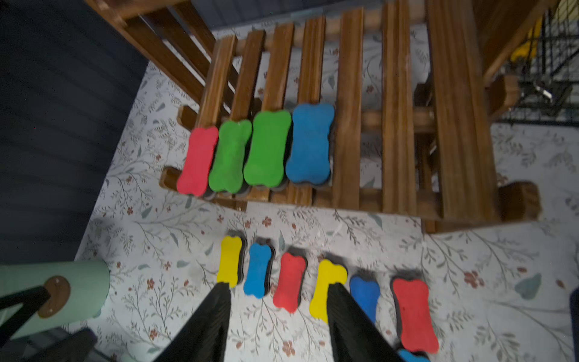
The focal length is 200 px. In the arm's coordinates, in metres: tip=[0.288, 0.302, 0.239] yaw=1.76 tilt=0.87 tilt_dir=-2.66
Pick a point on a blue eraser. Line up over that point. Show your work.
Blue eraser: at (310, 144)
Where the gripper would land: (329, 270)
Offset right in the image ≈ 0.007 m (measured parallel to the ground, though from here the point appears left of the landing spot)
Offset up in the image ≈ 0.102 m
Image right, in the arm's axes = (cos(yaw), sin(yaw)) = (cos(1.76), sin(1.76)) = (-0.188, 0.982)
Image up, in the arm's axes = (-sin(yaw), cos(yaw)) = (-0.982, -0.188)
Move = offset right * image right + offset up * image up = 0.007 * (-0.188, 0.982) + 0.102 * (-0.982, -0.188) = (-0.101, -0.012) m
Goal = tip + move = (0.288, 0.302) + (-0.101, -0.012) = (0.187, 0.290) m
Length of the move = sqrt((-0.101)^2 + (-0.012)^2) = 0.102 m
Lined up to begin with (within 0.02 m)? 0.102 >= 0.02, so no
